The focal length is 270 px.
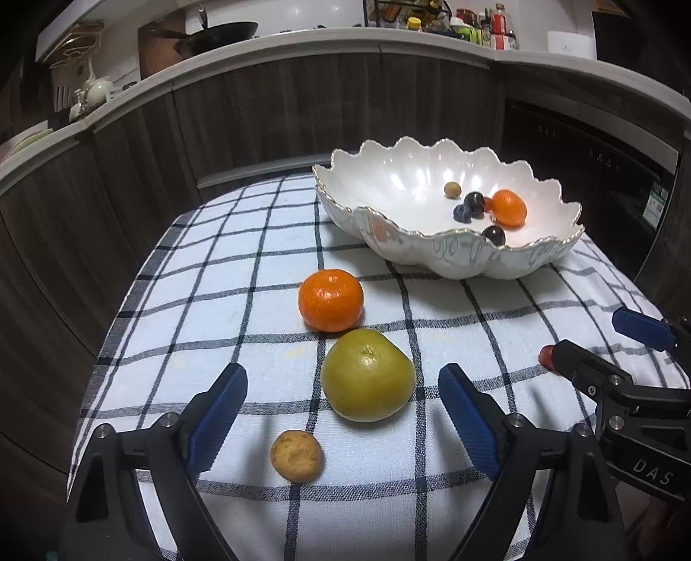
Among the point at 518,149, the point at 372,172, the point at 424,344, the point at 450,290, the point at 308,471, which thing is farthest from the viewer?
the point at 518,149

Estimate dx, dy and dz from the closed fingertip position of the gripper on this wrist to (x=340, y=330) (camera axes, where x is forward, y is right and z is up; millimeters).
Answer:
(48, -2, 10)

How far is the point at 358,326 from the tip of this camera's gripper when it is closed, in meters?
0.059

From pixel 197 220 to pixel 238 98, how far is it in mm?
481

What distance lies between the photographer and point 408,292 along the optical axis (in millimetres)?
207

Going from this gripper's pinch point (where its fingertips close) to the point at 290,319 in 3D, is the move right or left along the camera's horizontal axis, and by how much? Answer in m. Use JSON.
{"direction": "left", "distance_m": 0.039}

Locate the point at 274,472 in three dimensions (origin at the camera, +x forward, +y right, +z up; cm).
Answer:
(11.4, -3.6, -9.4)

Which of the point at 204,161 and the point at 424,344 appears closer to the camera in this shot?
the point at 424,344

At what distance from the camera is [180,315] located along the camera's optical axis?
0.653 ft

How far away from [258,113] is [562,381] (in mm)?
811

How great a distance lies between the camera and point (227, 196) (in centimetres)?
38.1

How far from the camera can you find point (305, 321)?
0.627 feet

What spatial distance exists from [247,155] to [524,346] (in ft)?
2.571

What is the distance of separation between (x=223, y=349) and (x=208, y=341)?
1.7cm

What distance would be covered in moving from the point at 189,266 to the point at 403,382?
0.244m

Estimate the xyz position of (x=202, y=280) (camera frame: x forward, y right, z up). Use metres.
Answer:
(0.231, -0.135, 0.013)

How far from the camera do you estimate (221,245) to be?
27.2 cm

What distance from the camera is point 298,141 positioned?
2.153ft

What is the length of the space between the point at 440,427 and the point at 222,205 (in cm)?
38.9

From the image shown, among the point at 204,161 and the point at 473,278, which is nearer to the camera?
the point at 473,278

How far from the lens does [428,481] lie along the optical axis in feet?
0.346

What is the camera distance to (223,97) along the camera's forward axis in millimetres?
520

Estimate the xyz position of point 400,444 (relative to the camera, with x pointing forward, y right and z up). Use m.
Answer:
(0.123, 0.031, -0.080)

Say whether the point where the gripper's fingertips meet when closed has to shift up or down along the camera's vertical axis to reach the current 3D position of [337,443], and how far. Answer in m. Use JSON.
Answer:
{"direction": "down", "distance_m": 0.045}

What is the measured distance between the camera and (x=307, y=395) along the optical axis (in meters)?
0.149

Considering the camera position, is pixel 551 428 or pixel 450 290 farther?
pixel 450 290

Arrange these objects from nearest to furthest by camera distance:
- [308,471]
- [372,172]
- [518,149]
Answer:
[308,471]
[372,172]
[518,149]
